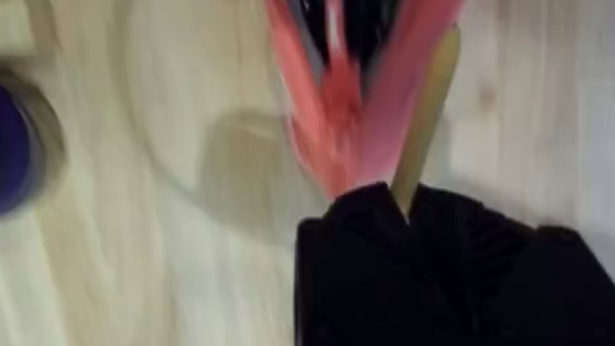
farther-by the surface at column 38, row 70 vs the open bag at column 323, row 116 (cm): 9.5
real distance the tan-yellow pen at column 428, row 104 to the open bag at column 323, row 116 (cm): 5.0
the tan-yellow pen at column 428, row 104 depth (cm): 20.0
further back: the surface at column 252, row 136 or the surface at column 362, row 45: surface at column 252, row 136
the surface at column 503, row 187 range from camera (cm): 32.2
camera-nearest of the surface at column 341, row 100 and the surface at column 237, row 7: surface at column 341, row 100
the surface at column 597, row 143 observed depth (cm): 31.1
